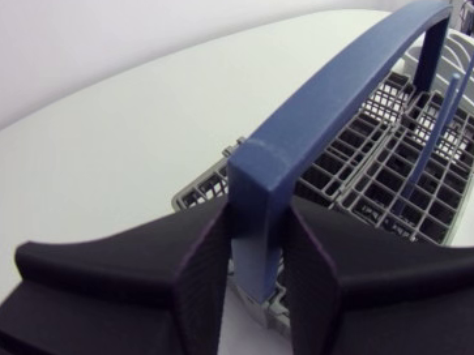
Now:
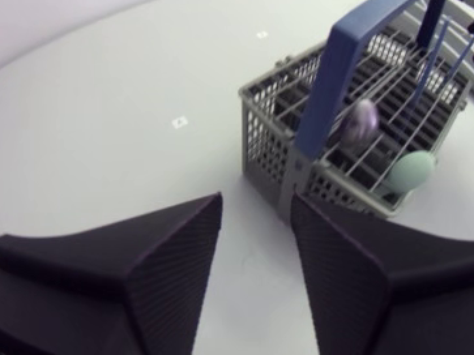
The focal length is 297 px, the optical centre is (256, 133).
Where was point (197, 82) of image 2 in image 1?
hidden
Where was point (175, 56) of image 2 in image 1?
[160, 168]
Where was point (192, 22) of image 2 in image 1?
[181, 107]
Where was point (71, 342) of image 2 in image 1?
on the gripper
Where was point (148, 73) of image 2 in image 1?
[124, 197]
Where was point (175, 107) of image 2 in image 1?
hidden
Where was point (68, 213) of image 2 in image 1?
out of view
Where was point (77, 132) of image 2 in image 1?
hidden
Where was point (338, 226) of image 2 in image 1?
on the gripper
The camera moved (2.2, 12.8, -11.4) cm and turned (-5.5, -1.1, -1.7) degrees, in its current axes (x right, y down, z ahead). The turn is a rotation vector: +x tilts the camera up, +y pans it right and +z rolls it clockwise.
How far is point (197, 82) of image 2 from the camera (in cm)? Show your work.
Same point in image 1: hidden, so can't triangulate
Estimated depth: about 41.1 cm
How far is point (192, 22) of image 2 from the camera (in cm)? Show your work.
Same point in image 1: (181, 107)
Lens distortion: too large to triangulate
Estimated depth: about 51.7 cm
